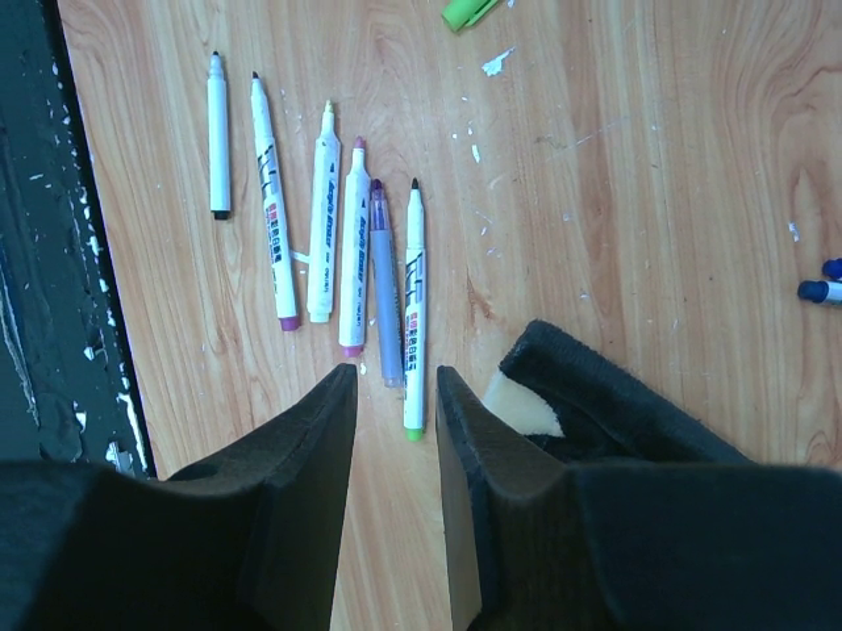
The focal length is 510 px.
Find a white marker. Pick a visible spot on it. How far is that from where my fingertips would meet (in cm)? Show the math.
Where the fingertips would meet: at (394, 379), depth: about 14.9 cm
White marker: at (358, 183), depth: about 25.3 cm
Ahead = object depth - fingertip depth = 25.3 - 14.9 = 10.4 cm
Right of the fingertips: about -2.3 cm
Down from the fingertips: about -8.3 cm
Straight-line distance = sqrt(ahead^2 + right^2 + down^2) = sqrt(10.4^2 + (-2.3)^2 + (-8.3)^2) = 13.5 cm
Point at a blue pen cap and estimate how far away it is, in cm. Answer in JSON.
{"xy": [832, 268], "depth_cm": 23.1}
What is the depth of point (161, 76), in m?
0.270
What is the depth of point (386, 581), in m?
0.292
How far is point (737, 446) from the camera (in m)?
0.252
